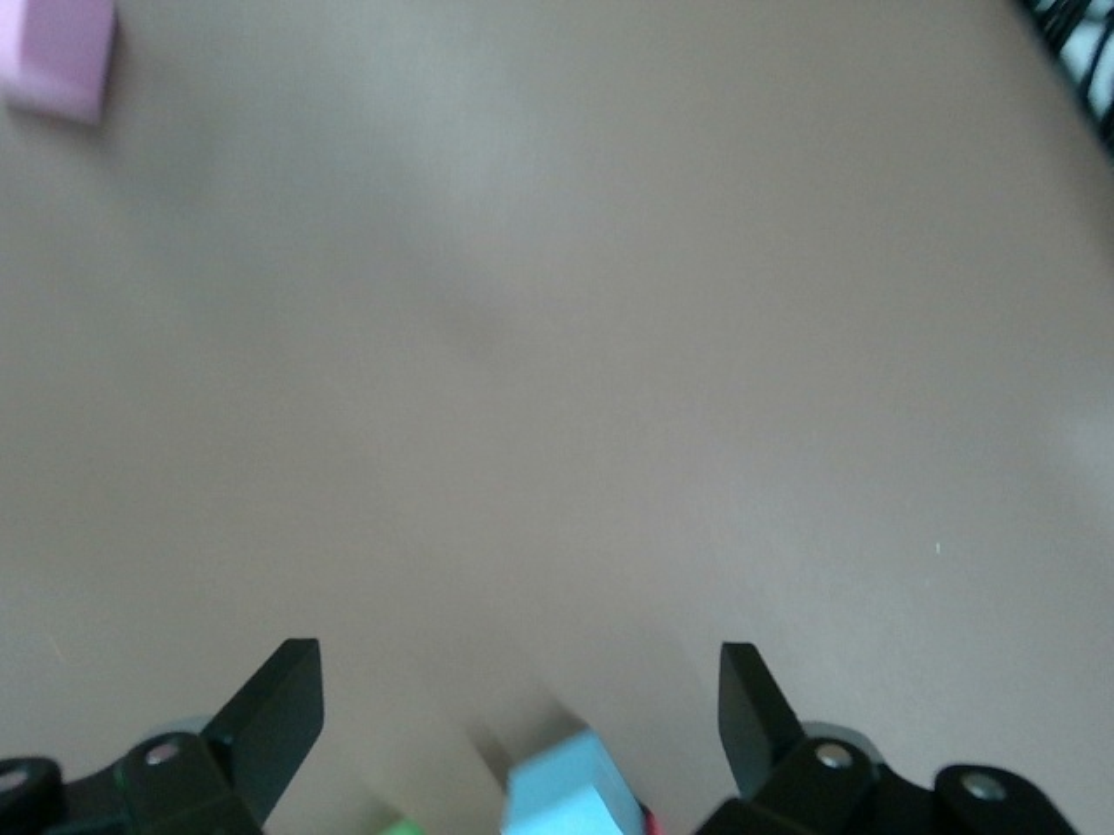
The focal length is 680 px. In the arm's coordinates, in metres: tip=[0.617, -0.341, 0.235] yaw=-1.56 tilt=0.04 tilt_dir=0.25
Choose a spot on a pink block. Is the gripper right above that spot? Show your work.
Pink block: pixel (56, 42)
Going straight down, the gripper lands at: (549, 507)
Offset right in the image ≈ -0.256 m
Offset up in the image ≈ 0.261 m
Image right, in the arm's axes = (cos(yaw), sin(yaw)) = (cos(-1.56), sin(-1.56)) = (0.011, -1.000)
Image up, in the arm's axes = (-sin(yaw), cos(yaw)) = (1.000, 0.011)
Move = offset right · image right + offset up · image up = -0.256 · (0.011, -1.000) + 0.261 · (1.000, 0.011) = (0.258, 0.259) m
Target = tip + move = (0.617, -0.341) + (0.258, 0.259) = (0.875, -0.082) m
Distance to move = √(0.258² + 0.259²) = 0.366 m
Lined up (within 0.02 m)? 0.366 ≥ 0.02, so no
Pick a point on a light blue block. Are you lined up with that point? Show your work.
Light blue block: pixel (570, 790)
Going straight down, the gripper lands at: (549, 507)
Offset right in the image ≈ 0.009 m
Offset up in the image ≈ -0.146 m
Image right, in the arm's axes = (cos(yaw), sin(yaw)) = (cos(-1.56), sin(-1.56)) = (0.011, -1.000)
Image up, in the arm's axes = (-sin(yaw), cos(yaw)) = (1.000, 0.011)
Move = offset right · image right + offset up · image up = 0.009 · (0.011, -1.000) + (-0.146) · (1.000, 0.011) = (-0.146, -0.011) m
Target = tip + move = (0.617, -0.341) + (-0.146, -0.011) = (0.471, -0.352) m
Distance to move = √((-0.146)² + (-0.011)²) = 0.146 m
Lined up (within 0.02 m)? 0.146 ≥ 0.02, so no
